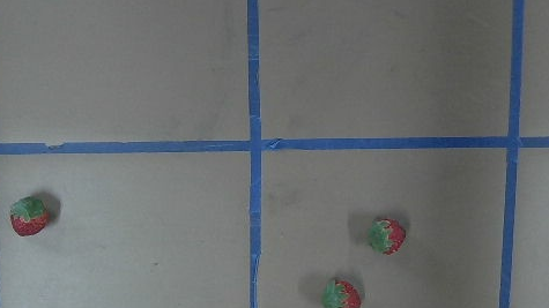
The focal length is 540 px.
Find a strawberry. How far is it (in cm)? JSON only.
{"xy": [28, 212], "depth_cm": 46.3}
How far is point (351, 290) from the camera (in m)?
0.491
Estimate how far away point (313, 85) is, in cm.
48.5
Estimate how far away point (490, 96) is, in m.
0.489
